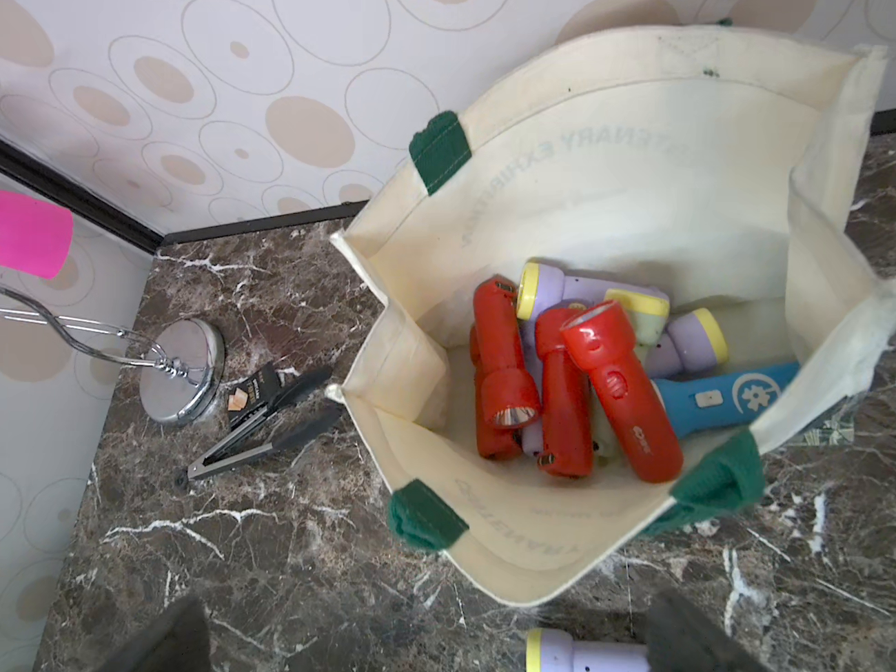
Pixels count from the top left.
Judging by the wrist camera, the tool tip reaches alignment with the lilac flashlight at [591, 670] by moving down.
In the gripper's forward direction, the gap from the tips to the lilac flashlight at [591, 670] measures six inches.
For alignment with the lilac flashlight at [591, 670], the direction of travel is right.
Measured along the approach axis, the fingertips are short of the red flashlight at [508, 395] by ten inches.
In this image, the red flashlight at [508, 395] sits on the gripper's right.
